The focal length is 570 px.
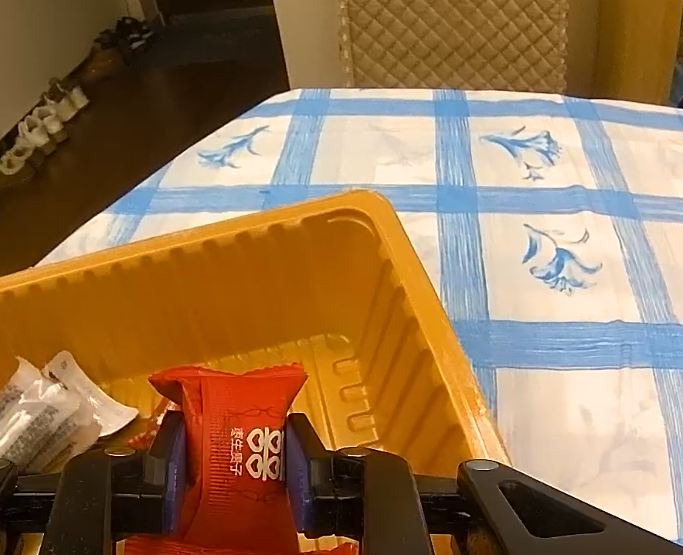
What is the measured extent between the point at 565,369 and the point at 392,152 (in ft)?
0.68

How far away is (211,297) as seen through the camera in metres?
0.27

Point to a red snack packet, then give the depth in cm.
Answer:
[236,449], 12.7 cm

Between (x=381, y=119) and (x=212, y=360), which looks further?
(x=381, y=119)

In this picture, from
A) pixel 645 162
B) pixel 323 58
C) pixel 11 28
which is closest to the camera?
pixel 645 162

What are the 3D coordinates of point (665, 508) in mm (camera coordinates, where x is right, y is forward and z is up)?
(147, 211, -98)

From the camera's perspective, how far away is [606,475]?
22.7 centimetres

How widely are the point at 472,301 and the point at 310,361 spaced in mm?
93

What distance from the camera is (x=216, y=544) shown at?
0.12 meters

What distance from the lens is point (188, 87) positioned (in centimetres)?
221.9

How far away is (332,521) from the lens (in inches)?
3.78

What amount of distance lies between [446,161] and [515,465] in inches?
8.90

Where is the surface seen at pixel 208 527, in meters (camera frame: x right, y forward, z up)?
(-0.029, 0.122, -0.058)

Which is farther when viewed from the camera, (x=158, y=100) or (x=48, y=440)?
(x=158, y=100)

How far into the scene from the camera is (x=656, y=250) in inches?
12.63

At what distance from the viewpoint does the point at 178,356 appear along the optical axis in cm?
28.3

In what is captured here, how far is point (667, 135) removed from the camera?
0.41 m
